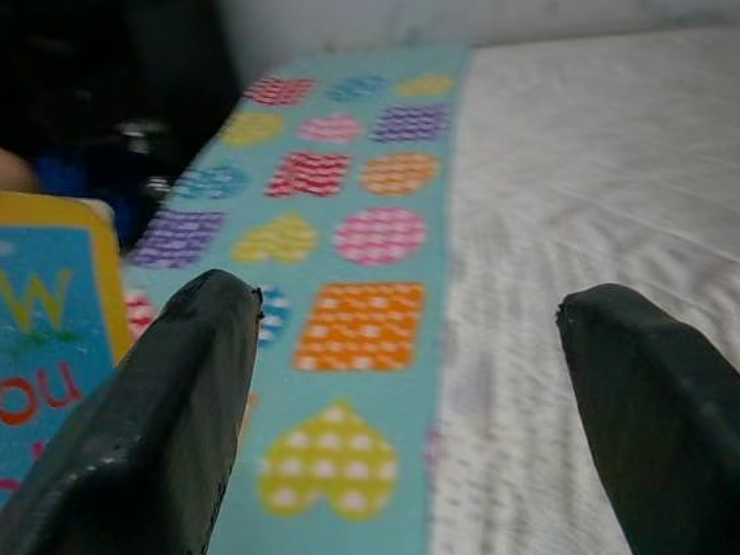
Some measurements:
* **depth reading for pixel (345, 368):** 578 millimetres
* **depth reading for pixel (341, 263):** 717 millimetres
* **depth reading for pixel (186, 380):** 65 millimetres
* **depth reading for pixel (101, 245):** 283 millimetres
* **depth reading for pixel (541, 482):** 450 millimetres
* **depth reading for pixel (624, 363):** 78 millimetres
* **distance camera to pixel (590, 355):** 91 millimetres
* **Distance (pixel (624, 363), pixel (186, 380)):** 61 millimetres
